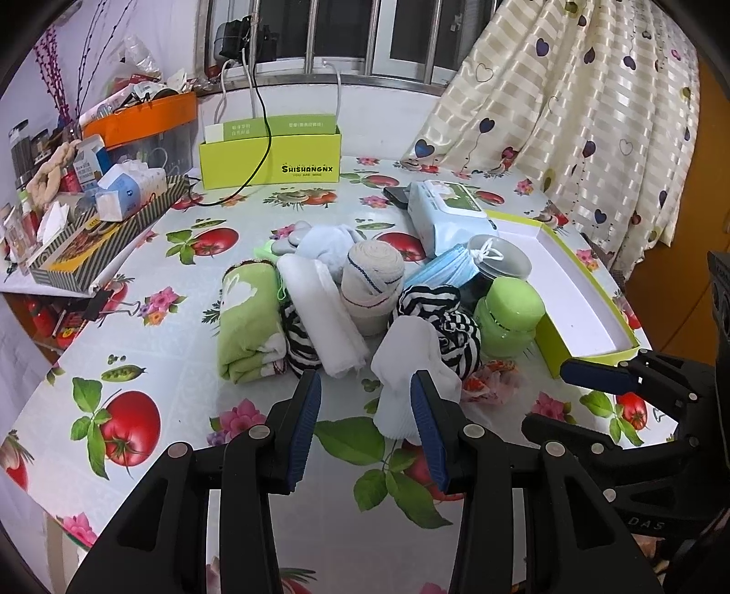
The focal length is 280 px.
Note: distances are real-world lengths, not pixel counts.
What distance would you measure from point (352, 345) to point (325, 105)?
603 millimetres

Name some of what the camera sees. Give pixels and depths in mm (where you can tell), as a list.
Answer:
- white cloth roll [326, 311]: 201 mm
- empty lime-green tray [580, 297]: 315 mm
- black-and-white striped cloth [444, 320]: 208 mm
- green towel [248, 320]: 193 mm
- white sock [410, 369]
- curtain [569, 114]

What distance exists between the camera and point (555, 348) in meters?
0.22

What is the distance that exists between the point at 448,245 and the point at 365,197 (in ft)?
0.72

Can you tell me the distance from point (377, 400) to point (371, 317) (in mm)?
61

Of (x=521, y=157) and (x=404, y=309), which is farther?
(x=521, y=157)

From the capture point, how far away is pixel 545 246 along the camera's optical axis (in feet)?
1.31

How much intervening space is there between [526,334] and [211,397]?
0.832 ft

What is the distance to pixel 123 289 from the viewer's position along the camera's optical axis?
248 millimetres

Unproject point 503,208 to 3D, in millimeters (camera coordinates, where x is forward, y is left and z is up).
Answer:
(514, -298, 208)

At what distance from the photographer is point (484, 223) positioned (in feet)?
0.97

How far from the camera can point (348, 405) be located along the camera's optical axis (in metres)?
0.19

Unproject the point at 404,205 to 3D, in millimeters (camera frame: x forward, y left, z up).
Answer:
(424, -66, 160)

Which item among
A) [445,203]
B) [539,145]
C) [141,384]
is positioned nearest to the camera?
[141,384]

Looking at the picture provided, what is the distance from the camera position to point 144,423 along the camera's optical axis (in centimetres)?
15.3

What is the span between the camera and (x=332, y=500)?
0.14 m

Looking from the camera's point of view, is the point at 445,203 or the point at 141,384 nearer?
the point at 141,384

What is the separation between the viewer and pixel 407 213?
41.7 cm
